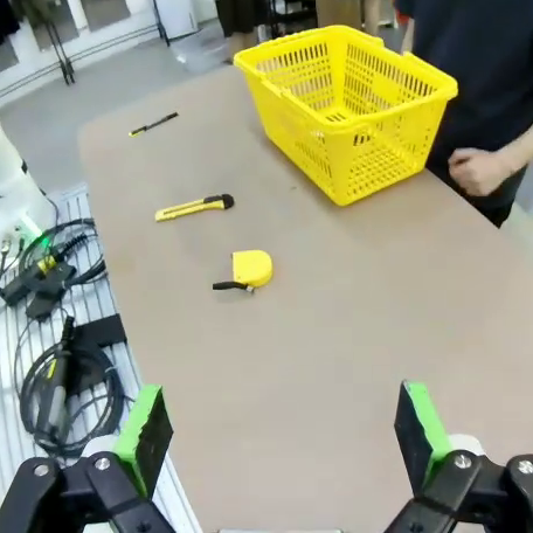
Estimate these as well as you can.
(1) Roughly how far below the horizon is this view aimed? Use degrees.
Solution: 50 degrees.
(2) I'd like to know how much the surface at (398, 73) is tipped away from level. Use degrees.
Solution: 83 degrees.
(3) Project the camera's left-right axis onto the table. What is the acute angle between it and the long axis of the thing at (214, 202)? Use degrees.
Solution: 6 degrees.
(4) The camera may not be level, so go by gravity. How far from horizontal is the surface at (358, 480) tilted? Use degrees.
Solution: 0 degrees.
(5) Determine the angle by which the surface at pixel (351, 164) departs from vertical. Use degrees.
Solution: 9 degrees.
